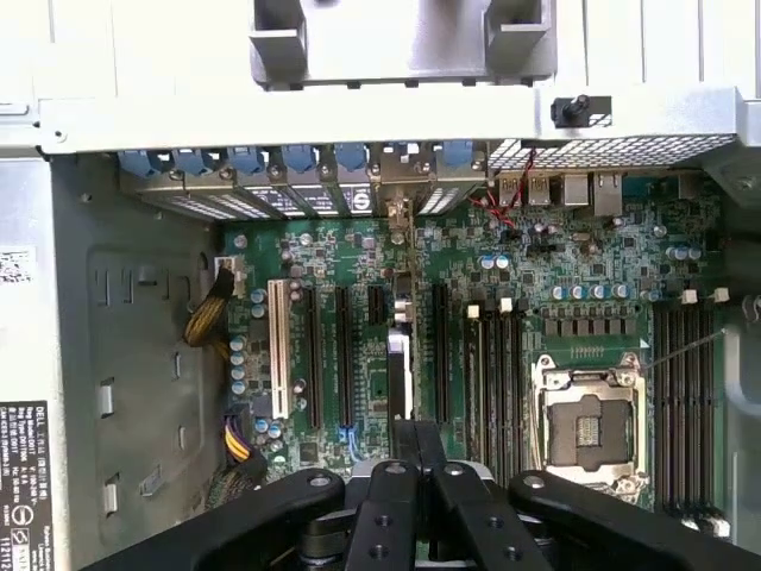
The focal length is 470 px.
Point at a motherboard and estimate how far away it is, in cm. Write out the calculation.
Position in the image: (532, 332)
Edge pixels: (229, 331), (718, 346)
Apparent size = √((718 − 229)² + (346 − 331)²) = 489 px
Actual size ≈ 31.6 cm
Distance from the camera = focal length × actual size ÷ apparent size = 470 × 31.6 ÷ 489 = 30.4 cm
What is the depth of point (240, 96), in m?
0.147
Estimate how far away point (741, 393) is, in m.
0.294
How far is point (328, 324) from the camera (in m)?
0.299
